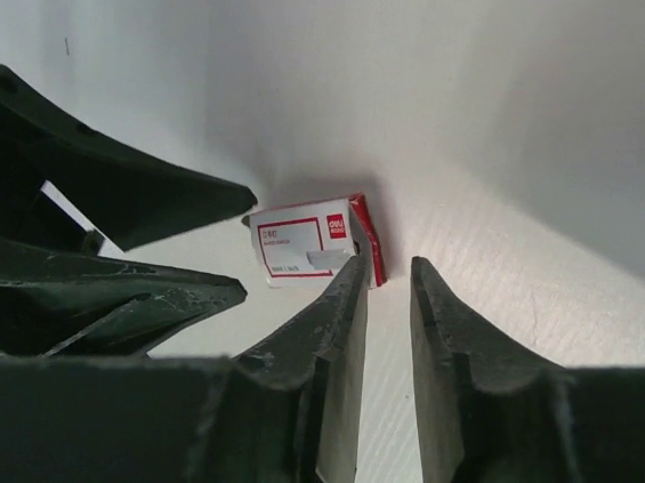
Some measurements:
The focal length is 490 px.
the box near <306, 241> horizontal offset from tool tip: 3.6 centimeters left.
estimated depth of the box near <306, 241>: 21.2 centimeters.
